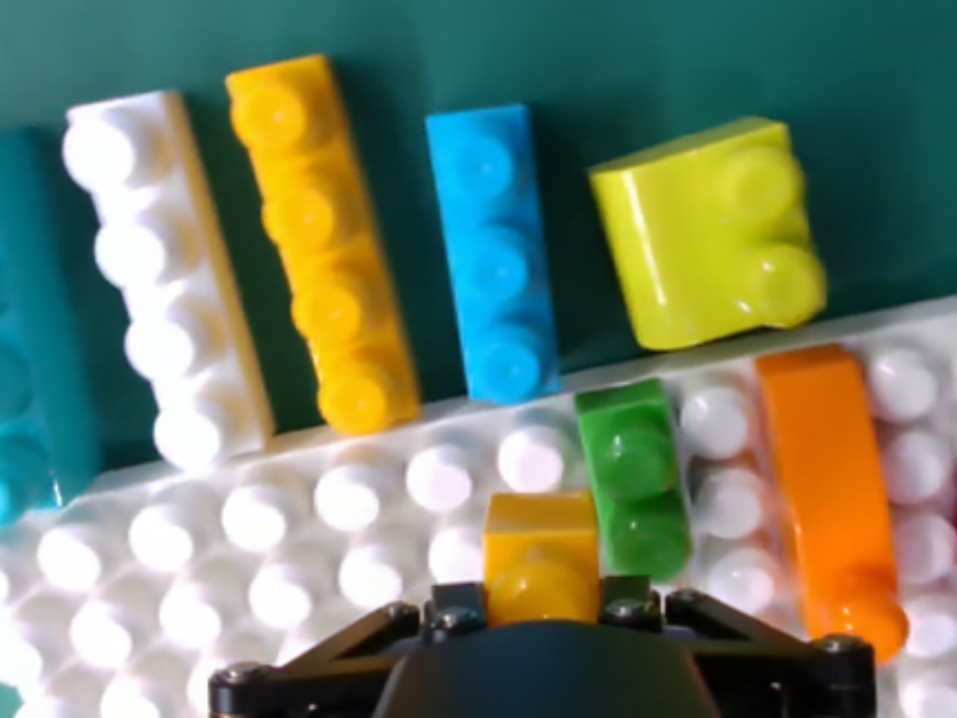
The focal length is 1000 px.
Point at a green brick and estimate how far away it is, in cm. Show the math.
Position in the image: (624, 412)
Opposite edges: (619, 388), (651, 575)
Span in the image = √((651 - 619)² + (575 - 388)²) = 190 px
Actual span ≈ 6.4 cm
Distance from the camera = focal length · actual span / span in the image = 1000 · 6.4 / 190 = 33.7 cm
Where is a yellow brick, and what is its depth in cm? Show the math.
Position in the image: (286, 107)
Opposite edges: (272, 64), (383, 428)
Span in the image = √((383 - 272)² + (428 - 64)²) = 381 px
Actual span ≈ 12.4 cm
Distance from the camera = focal length · actual span / span in the image = 1000 · 12.4 / 381 = 32.5 cm
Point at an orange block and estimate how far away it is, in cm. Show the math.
Position in the image: (812, 378)
Opposite edges: (791, 513), (884, 497)
Span in the image = √((884 - 791)² + (513 - 497)²) = 94 px
Actual span ≈ 3.1 cm
Distance from the camera = focal length · actual span / span in the image = 1000 · 3.1 / 94 = 33.0 cm
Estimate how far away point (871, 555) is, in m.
0.337
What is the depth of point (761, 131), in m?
0.321
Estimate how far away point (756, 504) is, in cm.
34.9
